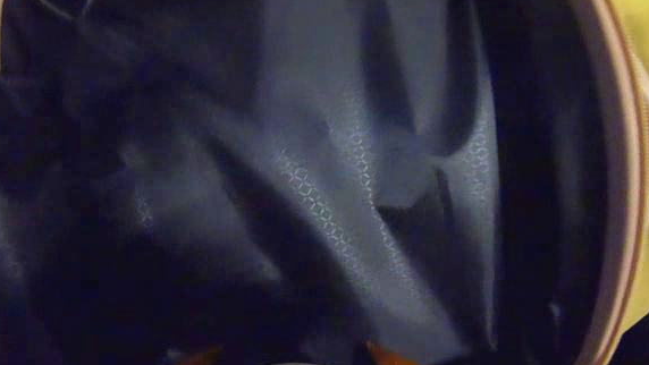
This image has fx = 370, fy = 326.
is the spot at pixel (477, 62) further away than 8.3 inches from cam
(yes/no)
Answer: No
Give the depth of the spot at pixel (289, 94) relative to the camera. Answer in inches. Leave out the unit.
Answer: 6.0
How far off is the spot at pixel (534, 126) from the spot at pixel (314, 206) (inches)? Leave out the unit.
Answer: 4.3
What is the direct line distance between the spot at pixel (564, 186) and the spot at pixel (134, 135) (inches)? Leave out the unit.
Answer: 7.5
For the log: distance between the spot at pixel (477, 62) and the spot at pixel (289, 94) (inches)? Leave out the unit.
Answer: 3.6
